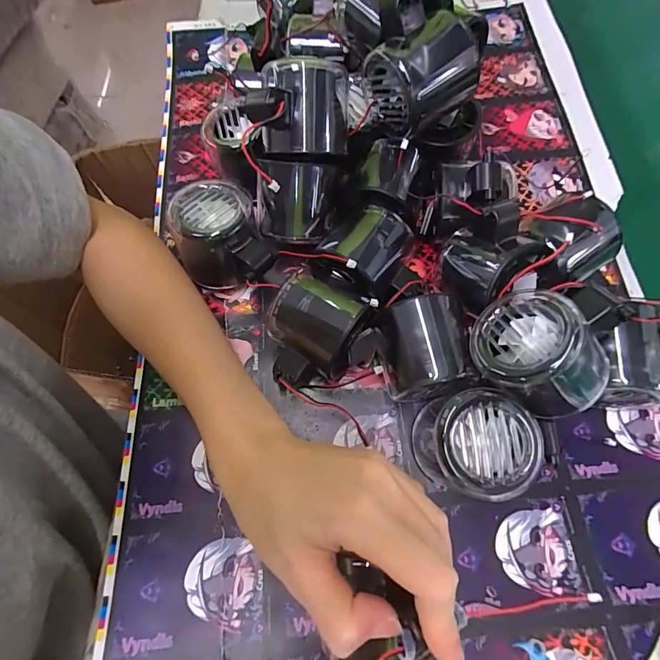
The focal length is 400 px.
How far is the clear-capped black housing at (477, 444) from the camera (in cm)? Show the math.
Edge pixels: (411, 444), (544, 444)
True span ≈ 7.7 cm
Span in the image = 544 - 411 = 133 px
Distance from the camera = focal length * true span / span in the image = 400 * 7.7 / 133 = 23.2 cm
